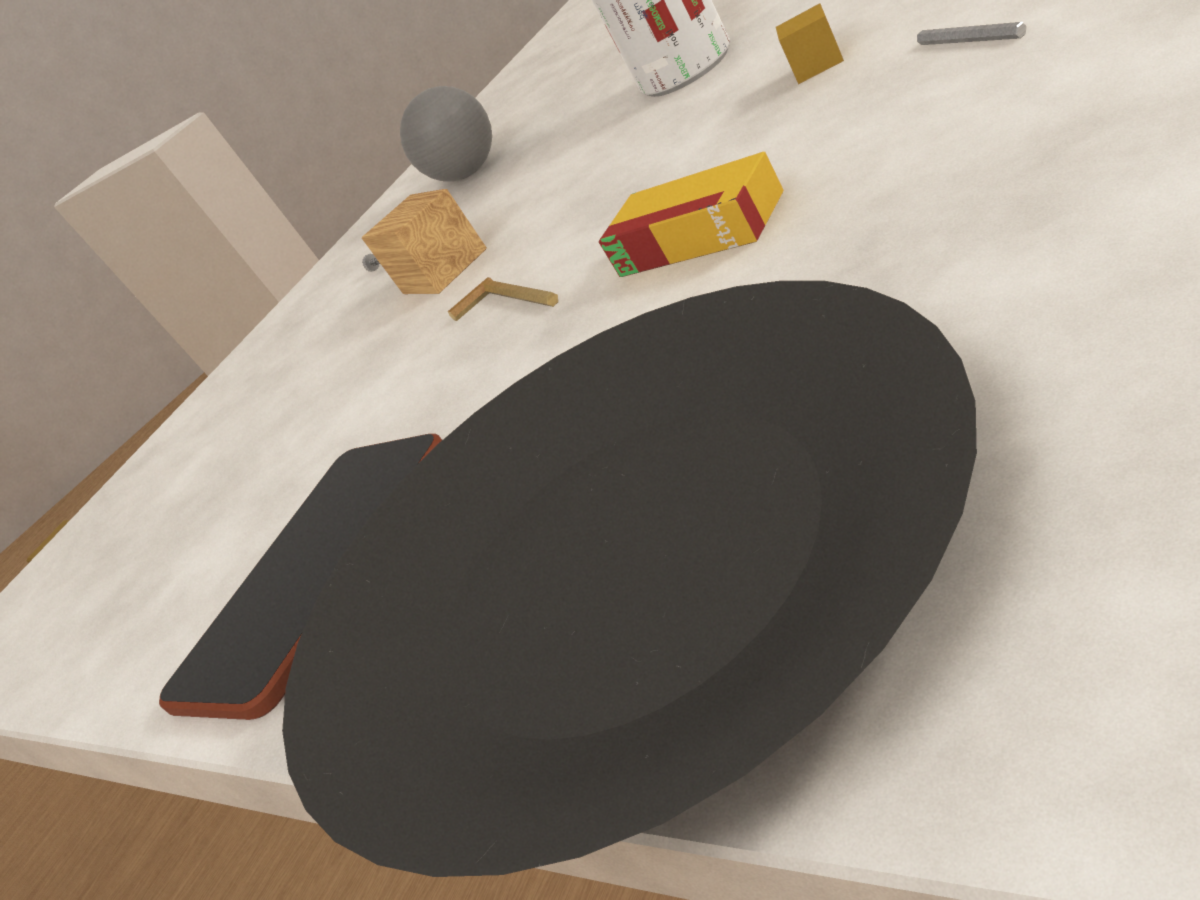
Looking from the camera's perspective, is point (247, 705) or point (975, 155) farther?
point (975, 155)

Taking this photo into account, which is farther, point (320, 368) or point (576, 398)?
point (320, 368)

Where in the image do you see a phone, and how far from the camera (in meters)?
(286, 589), 0.407 meters

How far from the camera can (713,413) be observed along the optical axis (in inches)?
13.84

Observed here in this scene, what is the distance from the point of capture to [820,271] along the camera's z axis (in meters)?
0.395

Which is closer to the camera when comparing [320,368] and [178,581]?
[178,581]

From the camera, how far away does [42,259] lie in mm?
3072

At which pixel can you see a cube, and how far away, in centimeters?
(809,43), 54.4 centimeters

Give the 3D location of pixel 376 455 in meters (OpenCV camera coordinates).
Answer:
(-0.099, 0.002, 0.458)

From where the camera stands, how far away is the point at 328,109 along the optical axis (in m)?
3.601

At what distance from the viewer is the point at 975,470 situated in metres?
0.274

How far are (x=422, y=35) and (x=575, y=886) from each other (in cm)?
341.8

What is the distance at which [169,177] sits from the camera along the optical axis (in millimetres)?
1595

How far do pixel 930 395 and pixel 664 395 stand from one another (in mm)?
114

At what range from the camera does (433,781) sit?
10.76 inches

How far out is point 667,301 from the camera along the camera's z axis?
443 mm

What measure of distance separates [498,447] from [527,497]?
0.093ft

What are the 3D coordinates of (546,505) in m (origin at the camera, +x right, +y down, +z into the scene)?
(-0.019, 0.019, 0.363)

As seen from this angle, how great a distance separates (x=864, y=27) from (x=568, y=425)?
1.085 feet
